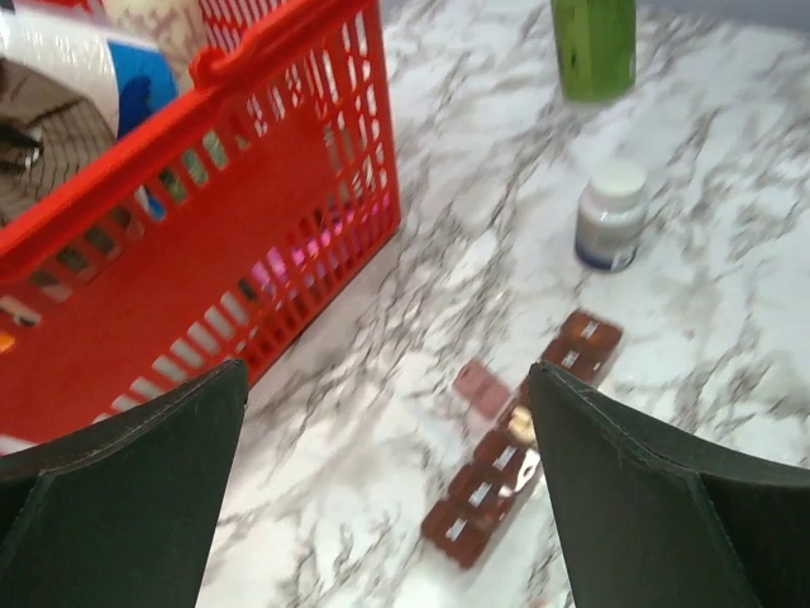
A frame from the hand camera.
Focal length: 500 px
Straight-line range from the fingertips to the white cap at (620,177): 0.285 m.
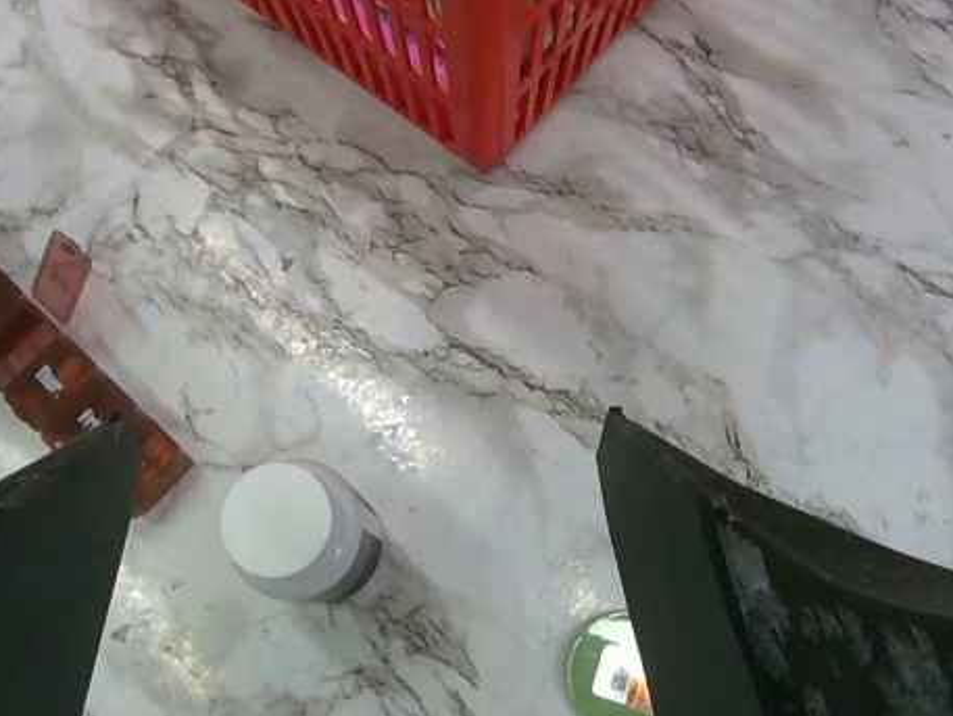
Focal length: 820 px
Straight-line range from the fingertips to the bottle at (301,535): 0.133 m.
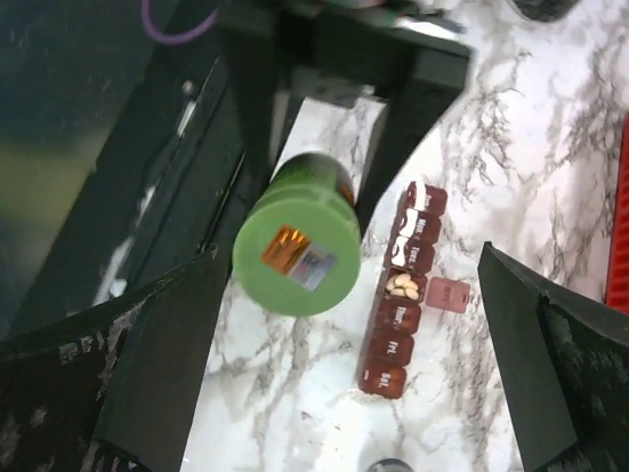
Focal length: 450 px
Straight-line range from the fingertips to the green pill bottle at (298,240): 0.030 m.
